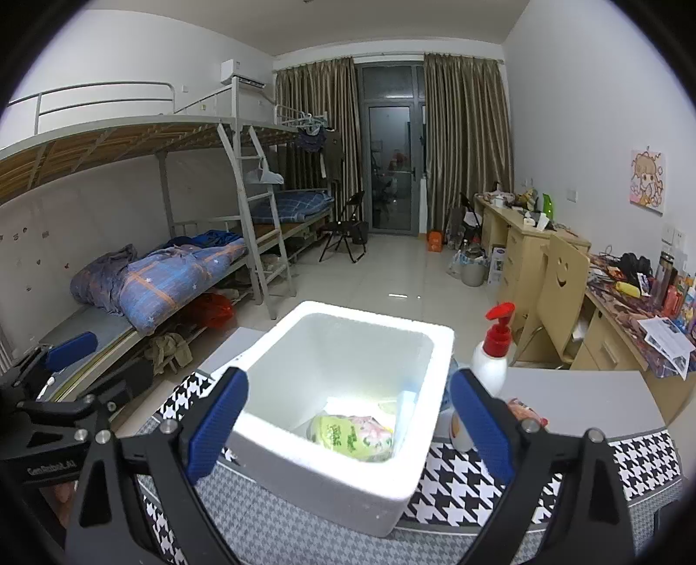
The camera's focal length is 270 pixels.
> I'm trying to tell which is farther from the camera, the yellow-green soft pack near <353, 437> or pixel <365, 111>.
pixel <365, 111>
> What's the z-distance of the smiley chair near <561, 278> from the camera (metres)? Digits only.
0.836
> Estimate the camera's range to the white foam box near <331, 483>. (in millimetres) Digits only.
130
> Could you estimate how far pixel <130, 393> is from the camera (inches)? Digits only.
3.9
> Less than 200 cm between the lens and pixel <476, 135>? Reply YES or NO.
NO
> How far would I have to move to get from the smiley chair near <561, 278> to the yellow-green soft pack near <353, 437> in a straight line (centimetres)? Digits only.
108.4
